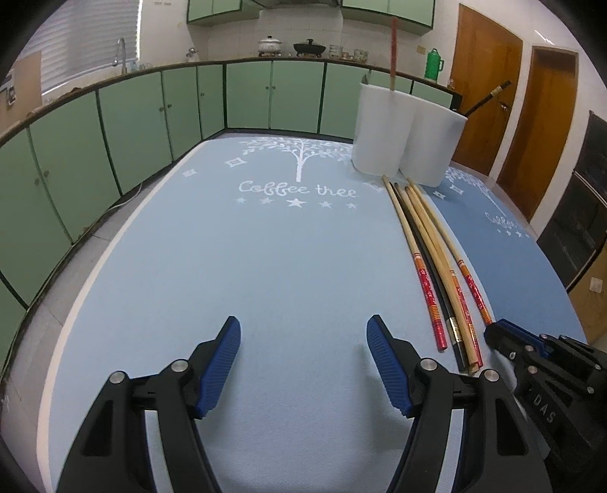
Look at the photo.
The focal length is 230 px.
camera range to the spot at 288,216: 215 mm
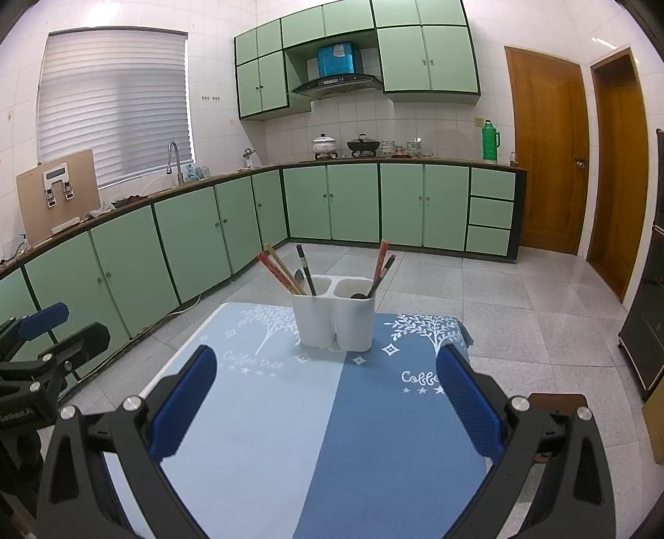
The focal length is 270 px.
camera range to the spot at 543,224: 2053 mm
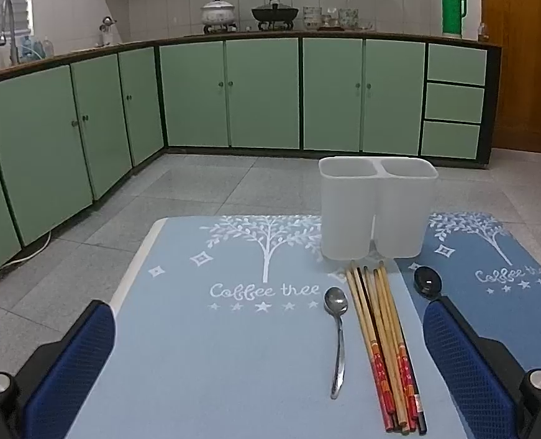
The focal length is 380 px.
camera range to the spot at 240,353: 373 mm
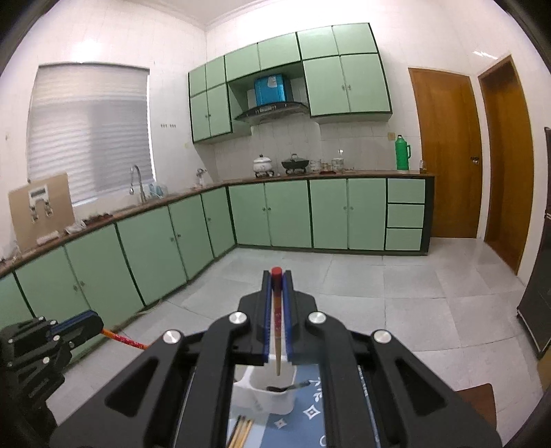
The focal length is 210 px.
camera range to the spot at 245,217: 2391 mm
